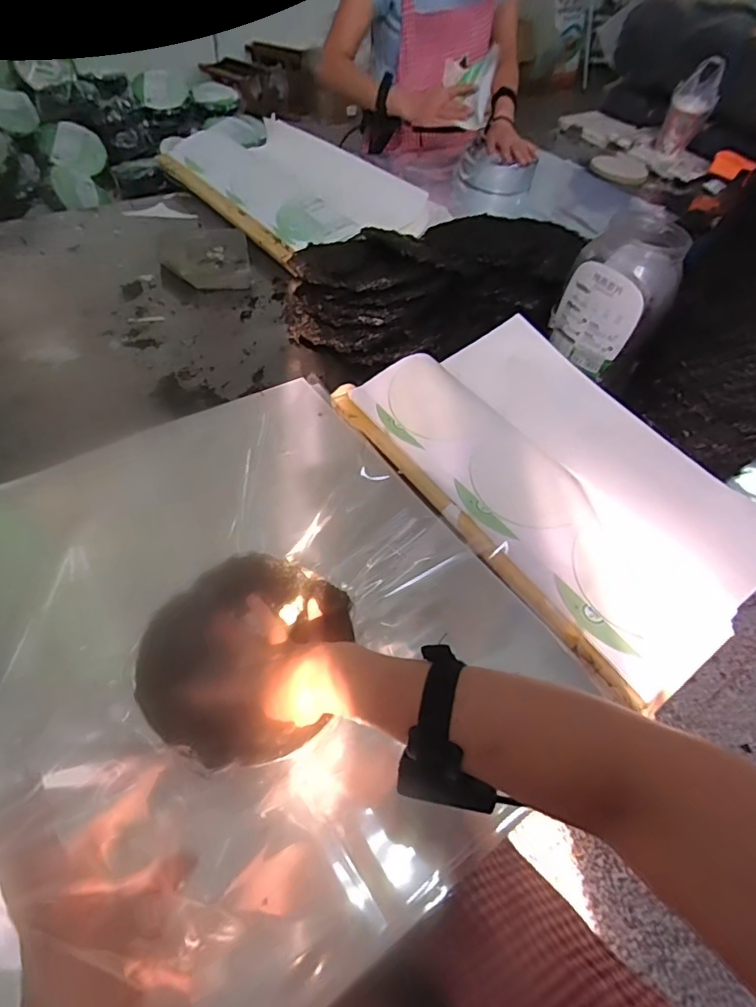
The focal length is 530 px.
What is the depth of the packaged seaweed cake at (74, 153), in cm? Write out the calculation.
Endpoints: (52, 139), (107, 159)
Physical size ≈ 16.0 cm
Size in pixels = sqrt((107 - 52)^2 + (159 - 139)^2) = 59 px
Distance = focal length * physical size / size in pixels = 530 * 16.0 / 59 = 143.7 cm
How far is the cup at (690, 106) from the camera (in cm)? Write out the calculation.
Endpoints: (716, 56), (666, 156)
Physical size ≈ 29.5 cm
Size in pixels = sqrt((716 - 666)^2 + (156 - 56)^2) = 112 px
Distance = focal length * physical size / size in pixels = 530 * 29.5 / 112 = 139.6 cm
